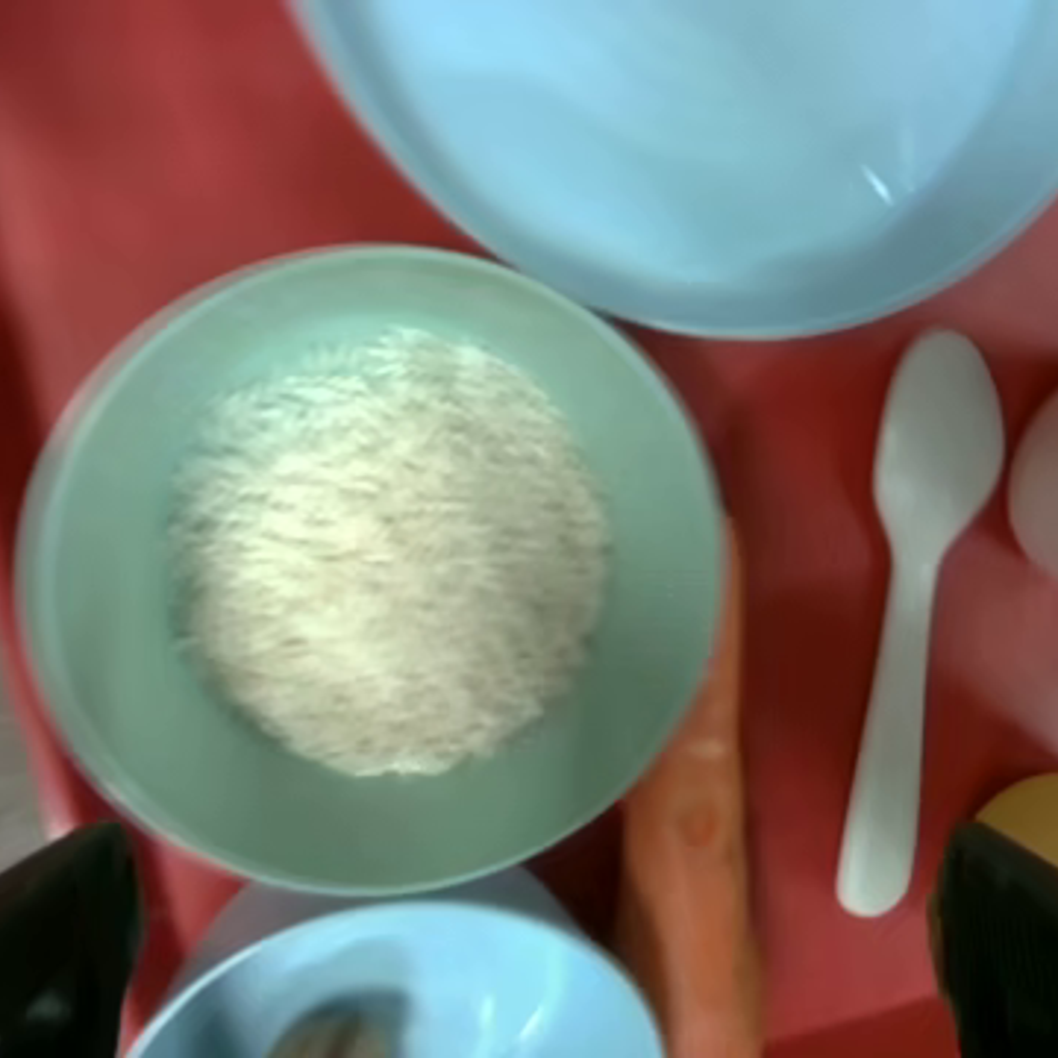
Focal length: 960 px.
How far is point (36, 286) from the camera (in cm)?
18.3
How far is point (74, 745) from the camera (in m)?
0.16
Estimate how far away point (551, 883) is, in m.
0.24
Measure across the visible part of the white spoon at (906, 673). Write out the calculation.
Physical size ≈ 15.6 cm
Endpoints: (869, 914), (958, 335)
Size in the image = √((958 - 869)² + (914 - 335)²) = 586 px
